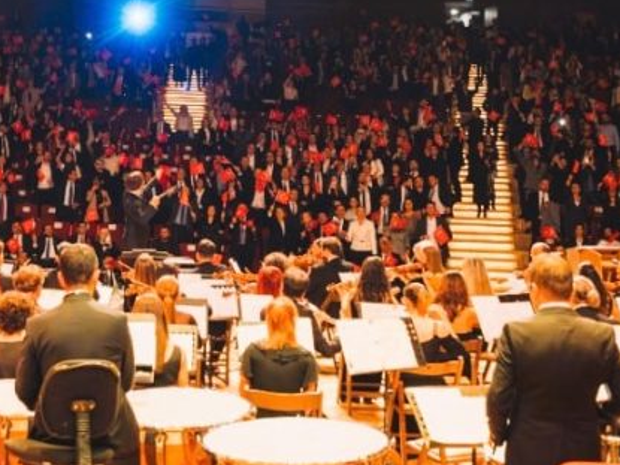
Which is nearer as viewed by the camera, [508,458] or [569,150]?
[508,458]

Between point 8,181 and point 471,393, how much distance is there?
10.5m

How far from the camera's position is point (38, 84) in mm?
18161

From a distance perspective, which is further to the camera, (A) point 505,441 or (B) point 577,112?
(B) point 577,112

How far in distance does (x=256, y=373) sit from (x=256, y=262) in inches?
343

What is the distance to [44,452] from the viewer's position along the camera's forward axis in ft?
15.3

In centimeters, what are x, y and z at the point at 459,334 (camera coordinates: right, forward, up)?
(98, 859, -67)

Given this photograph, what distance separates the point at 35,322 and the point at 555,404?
1911 mm

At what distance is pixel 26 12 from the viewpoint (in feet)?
75.8

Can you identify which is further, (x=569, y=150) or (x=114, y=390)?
(x=569, y=150)

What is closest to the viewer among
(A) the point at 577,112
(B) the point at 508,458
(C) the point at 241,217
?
(B) the point at 508,458

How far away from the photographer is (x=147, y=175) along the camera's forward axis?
51.4 feet

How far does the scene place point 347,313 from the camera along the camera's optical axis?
9.02 m

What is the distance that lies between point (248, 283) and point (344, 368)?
3022 mm

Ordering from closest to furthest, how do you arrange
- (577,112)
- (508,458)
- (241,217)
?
(508,458), (241,217), (577,112)

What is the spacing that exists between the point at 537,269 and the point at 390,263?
9.91 metres

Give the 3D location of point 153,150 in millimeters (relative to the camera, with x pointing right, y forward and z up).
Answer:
(-2050, 16353, 1072)

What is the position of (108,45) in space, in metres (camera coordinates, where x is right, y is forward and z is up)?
(-3.30, 20.36, 3.07)

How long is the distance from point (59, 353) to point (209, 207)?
10.6 metres

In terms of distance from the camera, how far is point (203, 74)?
1934 cm

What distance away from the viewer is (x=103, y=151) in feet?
54.2

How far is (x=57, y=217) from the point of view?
1553cm

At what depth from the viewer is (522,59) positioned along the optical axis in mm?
19343
